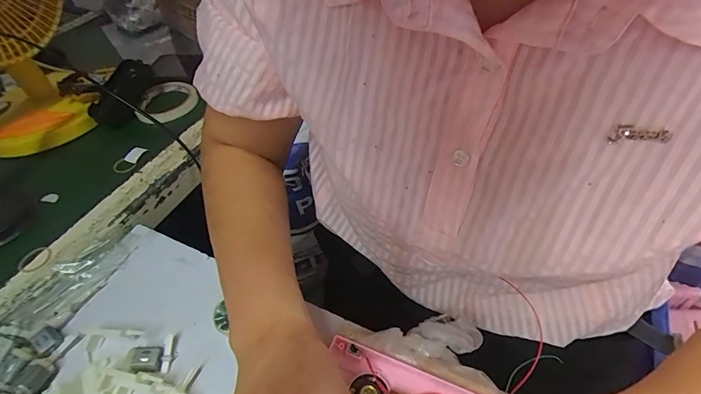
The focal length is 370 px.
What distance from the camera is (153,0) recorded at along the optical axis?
0.830m

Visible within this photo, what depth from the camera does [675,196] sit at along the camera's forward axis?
0.647 ft

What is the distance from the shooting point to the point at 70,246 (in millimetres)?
392

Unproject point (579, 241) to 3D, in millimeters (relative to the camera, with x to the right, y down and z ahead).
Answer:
(144, 28, 232)

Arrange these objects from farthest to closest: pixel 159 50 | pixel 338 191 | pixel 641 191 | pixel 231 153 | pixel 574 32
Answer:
pixel 159 50 → pixel 231 153 → pixel 338 191 → pixel 641 191 → pixel 574 32

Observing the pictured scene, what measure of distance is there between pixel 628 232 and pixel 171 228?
48.6 cm

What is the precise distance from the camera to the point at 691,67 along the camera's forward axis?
17.0cm

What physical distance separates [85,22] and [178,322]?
3.035ft

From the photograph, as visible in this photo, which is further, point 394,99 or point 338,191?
point 338,191

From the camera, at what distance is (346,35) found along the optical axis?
0.222m

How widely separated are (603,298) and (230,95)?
1.147ft

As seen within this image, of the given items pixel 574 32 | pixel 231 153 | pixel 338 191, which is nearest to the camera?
pixel 574 32

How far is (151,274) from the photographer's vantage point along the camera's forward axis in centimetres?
37.6

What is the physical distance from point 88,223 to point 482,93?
0.427 metres

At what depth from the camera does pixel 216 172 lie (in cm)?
33.4

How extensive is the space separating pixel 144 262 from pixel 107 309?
0.176 feet

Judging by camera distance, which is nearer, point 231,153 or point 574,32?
point 574,32

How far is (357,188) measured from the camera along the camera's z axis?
10.17 inches

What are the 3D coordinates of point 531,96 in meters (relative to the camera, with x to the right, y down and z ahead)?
(0.102, -0.056, 0.208)

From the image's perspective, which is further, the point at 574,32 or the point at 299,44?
the point at 299,44

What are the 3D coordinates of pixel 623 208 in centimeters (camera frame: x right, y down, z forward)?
(15.7, 0.7, 21.3)

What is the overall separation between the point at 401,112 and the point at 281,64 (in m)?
0.082

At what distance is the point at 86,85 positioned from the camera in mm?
567
